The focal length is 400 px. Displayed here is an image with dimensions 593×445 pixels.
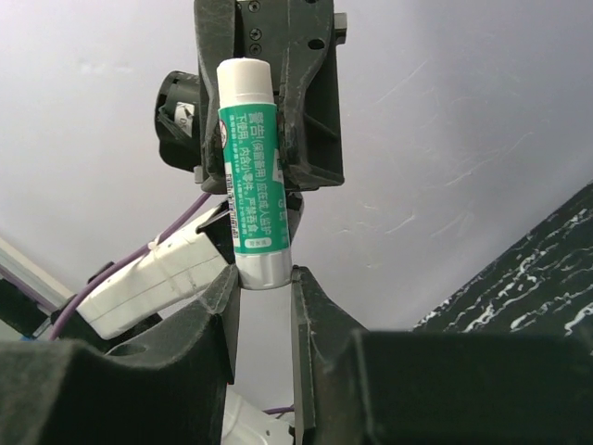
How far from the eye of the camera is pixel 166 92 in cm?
28.7

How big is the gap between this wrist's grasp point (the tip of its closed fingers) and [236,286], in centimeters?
2.1

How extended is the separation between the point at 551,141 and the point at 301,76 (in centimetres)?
67.6

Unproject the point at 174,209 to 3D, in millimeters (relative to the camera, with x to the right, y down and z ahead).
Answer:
(-222, -23, 726)

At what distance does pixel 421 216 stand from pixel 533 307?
9.16 inches

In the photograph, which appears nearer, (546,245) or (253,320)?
(546,245)

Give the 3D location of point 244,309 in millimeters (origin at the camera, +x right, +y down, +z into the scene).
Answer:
(-103, 169, 780)

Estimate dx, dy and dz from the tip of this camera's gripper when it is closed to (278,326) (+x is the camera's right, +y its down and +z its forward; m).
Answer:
(-0.025, 0.186, 0.641)

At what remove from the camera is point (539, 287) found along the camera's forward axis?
1.873ft

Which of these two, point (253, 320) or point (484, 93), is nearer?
point (484, 93)

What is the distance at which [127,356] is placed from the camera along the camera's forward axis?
66 mm

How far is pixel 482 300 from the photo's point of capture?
25.20 inches

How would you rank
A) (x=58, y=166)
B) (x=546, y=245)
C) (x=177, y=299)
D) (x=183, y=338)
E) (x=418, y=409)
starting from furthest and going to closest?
1. (x=58, y=166)
2. (x=546, y=245)
3. (x=177, y=299)
4. (x=183, y=338)
5. (x=418, y=409)

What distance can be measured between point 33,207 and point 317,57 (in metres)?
0.746

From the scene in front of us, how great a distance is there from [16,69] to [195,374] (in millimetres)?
795

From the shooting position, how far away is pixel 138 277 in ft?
1.205

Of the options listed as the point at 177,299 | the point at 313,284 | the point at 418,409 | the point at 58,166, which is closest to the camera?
the point at 418,409

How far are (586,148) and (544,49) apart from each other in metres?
0.182

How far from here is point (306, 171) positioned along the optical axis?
0.483ft

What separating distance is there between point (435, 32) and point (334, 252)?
39.8cm

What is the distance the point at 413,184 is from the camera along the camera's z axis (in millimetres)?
704

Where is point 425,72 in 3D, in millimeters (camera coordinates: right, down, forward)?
(208, -241, 652)

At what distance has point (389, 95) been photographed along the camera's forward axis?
2.173 ft

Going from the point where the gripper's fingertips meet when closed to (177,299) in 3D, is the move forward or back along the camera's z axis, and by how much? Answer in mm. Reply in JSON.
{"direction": "forward", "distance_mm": 222}

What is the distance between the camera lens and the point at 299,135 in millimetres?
136

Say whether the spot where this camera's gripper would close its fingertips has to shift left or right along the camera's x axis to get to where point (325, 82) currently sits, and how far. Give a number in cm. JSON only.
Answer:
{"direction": "right", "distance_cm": 2.6}

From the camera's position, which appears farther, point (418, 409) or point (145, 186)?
point (145, 186)
